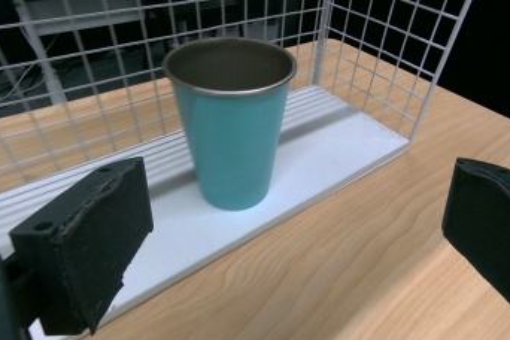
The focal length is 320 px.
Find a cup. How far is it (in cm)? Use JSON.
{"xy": [230, 124], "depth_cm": 20.1}
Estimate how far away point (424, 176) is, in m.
0.34
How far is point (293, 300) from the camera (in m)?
0.23
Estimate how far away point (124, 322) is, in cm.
20.9
